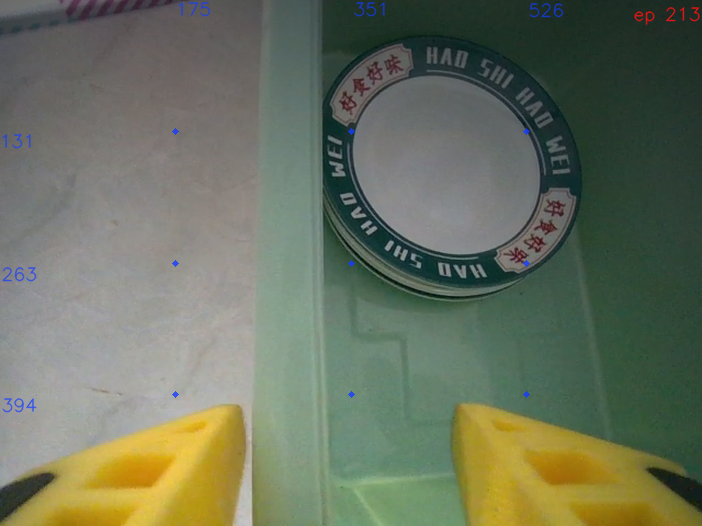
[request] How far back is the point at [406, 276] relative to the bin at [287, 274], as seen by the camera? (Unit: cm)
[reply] The gap is 16.7cm.
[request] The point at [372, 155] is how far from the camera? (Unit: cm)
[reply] The point at [372, 155] sits about 27.6cm away.
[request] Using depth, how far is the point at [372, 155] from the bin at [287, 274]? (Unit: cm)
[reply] About 20.0cm apart.
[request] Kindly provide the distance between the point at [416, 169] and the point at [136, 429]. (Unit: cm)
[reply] About 23.2cm apart.
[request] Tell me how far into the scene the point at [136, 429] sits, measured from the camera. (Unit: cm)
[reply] That's 24.5cm.
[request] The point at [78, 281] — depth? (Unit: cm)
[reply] Somewhere near 26.1cm.
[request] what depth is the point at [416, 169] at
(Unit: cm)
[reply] 28.4cm.
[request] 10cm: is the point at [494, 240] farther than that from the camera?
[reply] yes
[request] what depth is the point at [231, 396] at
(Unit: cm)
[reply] The camera is 25.8cm from the point at [231, 396].
